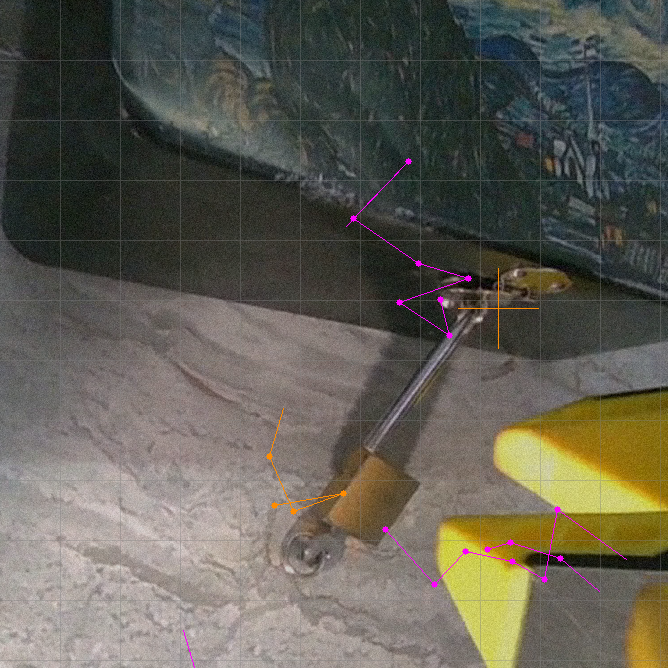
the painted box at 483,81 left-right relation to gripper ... right
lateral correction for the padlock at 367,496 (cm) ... 3.1 to the right
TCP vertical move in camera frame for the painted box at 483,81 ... up
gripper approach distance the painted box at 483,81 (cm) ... 11.6
